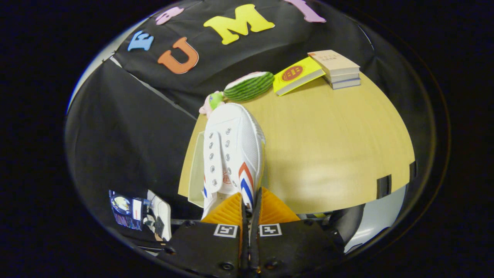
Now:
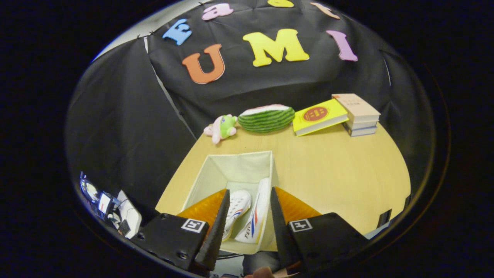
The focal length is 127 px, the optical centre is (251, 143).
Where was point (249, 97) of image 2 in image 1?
[229, 72]
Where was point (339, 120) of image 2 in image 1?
[316, 75]
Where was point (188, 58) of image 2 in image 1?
[161, 57]
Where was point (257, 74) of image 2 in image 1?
[230, 50]
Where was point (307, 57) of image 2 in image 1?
[272, 25]
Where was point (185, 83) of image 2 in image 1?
[168, 78]
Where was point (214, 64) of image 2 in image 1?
[187, 54]
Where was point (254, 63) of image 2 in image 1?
[223, 42]
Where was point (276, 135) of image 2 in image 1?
[260, 99]
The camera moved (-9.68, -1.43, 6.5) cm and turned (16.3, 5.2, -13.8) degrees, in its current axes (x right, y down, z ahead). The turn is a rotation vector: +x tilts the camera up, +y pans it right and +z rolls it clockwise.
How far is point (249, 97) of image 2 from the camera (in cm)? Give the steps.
Match in image 1: (229, 72)
Lens distortion: too large to triangulate
Depth ≈ 84.2 cm
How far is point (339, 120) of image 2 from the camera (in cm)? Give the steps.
Match in image 1: (316, 75)
Lens distortion: too large to triangulate
Depth ≈ 46.7 cm
